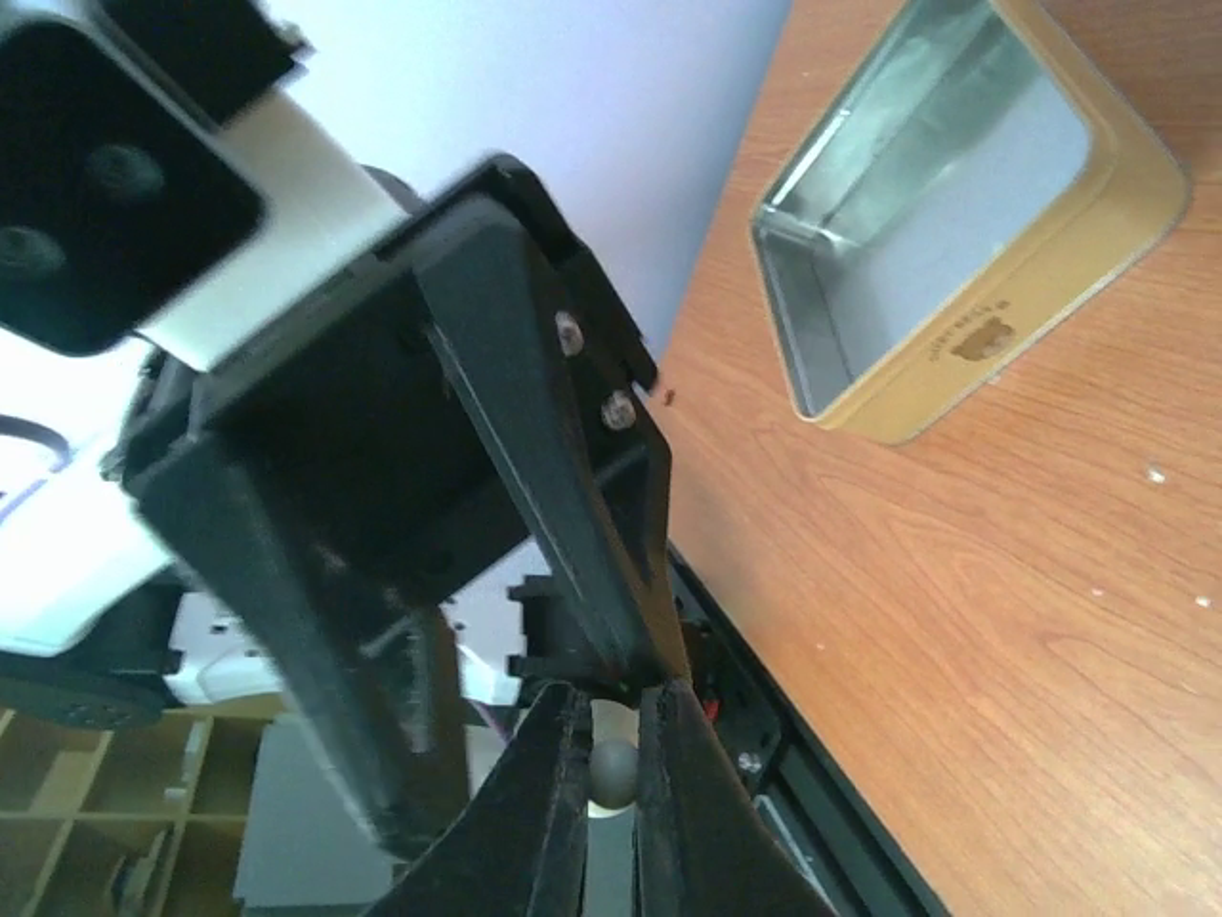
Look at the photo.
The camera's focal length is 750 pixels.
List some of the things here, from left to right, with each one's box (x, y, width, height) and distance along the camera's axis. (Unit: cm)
wooden compartment shelf: [160, 820, 82, 97]; 292.8 cm
wooden compartment shelf: [191, 720, 72, 96]; 302.3 cm

